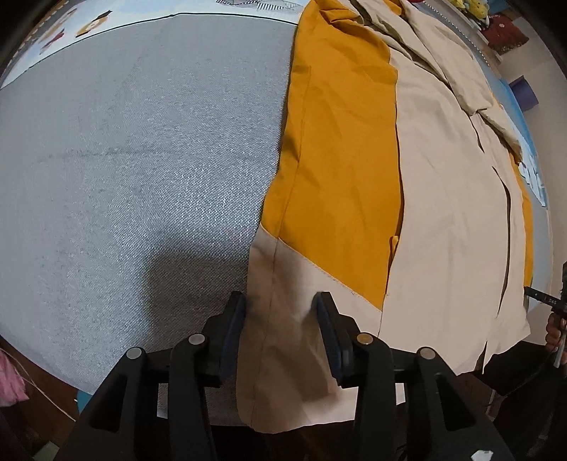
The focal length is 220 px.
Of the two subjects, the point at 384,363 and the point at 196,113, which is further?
the point at 196,113

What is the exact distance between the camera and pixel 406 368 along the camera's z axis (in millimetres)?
61

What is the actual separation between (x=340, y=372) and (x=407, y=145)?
0.177m

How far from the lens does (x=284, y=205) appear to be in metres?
0.121

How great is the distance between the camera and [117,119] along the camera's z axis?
11.1 cm

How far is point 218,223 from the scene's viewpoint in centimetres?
12.6

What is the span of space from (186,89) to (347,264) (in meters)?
0.169

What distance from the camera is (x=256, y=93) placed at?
137 millimetres

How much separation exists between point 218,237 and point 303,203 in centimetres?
5.4

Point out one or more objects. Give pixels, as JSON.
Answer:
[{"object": "garment", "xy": [436, 212]}, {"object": "pink scrap", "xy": [11, 376]}]

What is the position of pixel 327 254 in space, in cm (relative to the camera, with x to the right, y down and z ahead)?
(2.5, 0.8, 12.0)

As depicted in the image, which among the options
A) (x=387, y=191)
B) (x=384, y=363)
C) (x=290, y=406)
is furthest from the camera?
(x=387, y=191)

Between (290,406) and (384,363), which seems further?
(290,406)

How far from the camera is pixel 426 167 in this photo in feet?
0.507

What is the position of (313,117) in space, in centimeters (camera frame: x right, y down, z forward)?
(2.1, -8.2, 13.0)

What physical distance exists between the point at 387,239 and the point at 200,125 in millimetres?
149

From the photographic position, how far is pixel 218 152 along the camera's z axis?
0.129 metres

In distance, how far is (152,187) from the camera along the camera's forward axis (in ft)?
0.386
